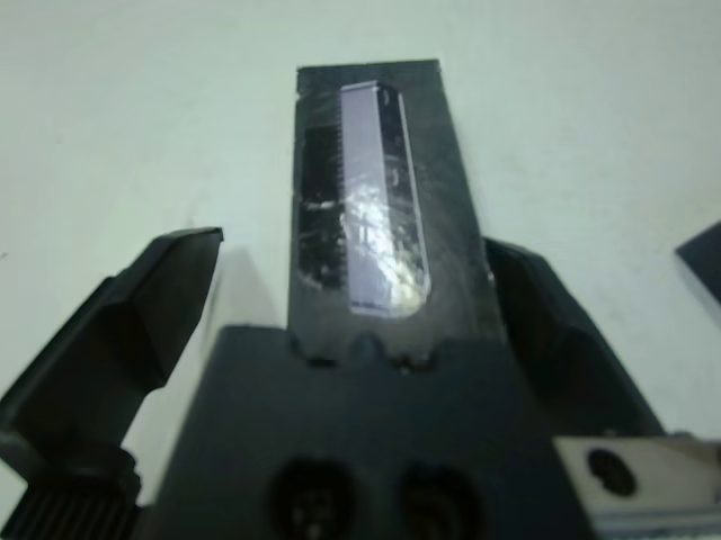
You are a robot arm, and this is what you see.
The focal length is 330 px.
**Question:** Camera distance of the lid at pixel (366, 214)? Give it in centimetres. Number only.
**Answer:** 9.6

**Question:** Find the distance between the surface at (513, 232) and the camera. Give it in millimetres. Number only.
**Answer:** 123

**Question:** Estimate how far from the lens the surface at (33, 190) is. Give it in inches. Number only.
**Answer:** 5.6

